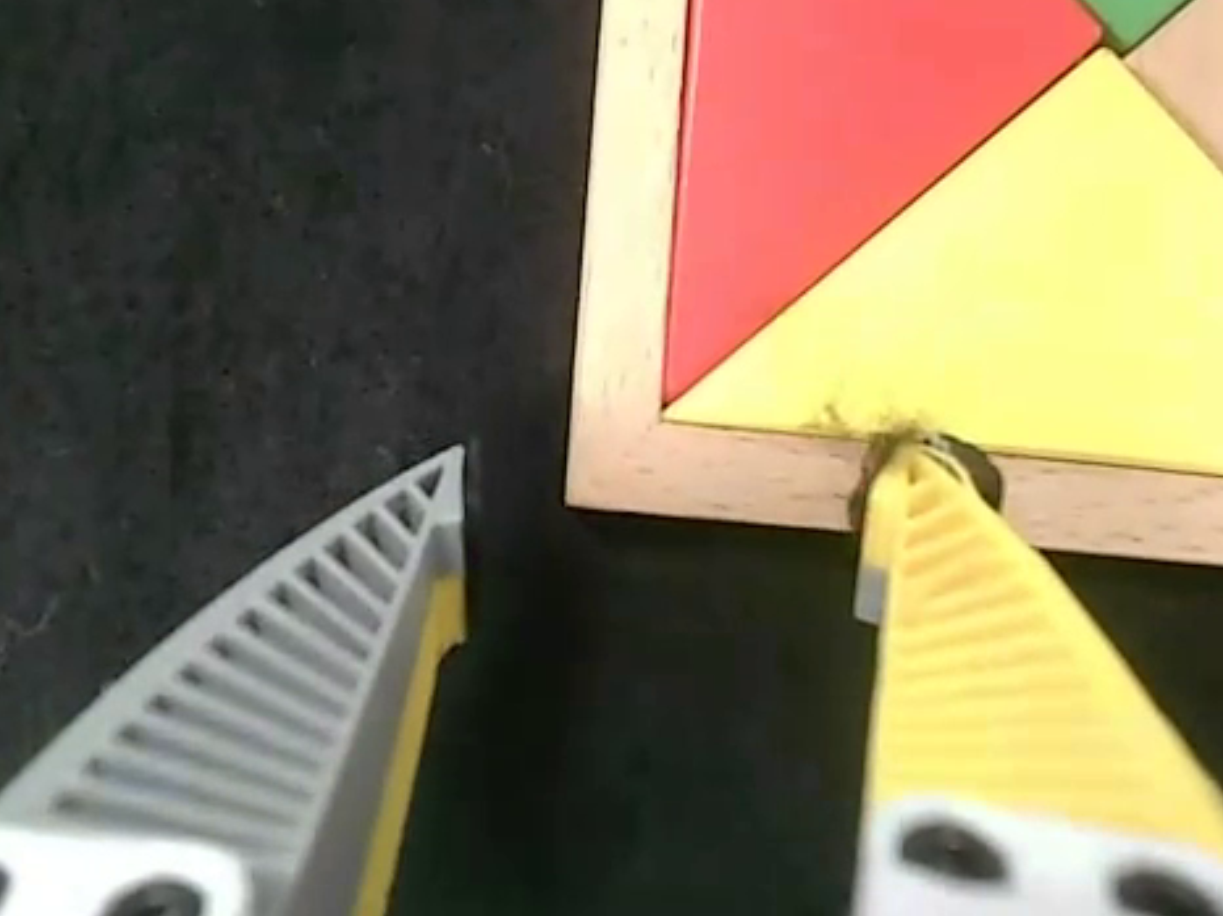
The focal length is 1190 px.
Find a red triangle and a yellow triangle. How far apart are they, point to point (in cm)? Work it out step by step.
Red triangle: pixel (877, 19), depth ≈ 14.1 cm
Yellow triangle: pixel (1082, 297), depth ≈ 13.7 cm
Gap in the image plane ≈ 4.0 cm
Depth gap = 14.1 - 13.7 = 0.4 cm
Straight-line distance = √(gap in the image plane² + depth gap²) = √(4.0² + 0.4²) = 4.0 cm
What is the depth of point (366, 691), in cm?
9.0
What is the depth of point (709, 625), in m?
0.135
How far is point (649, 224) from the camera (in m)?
0.138
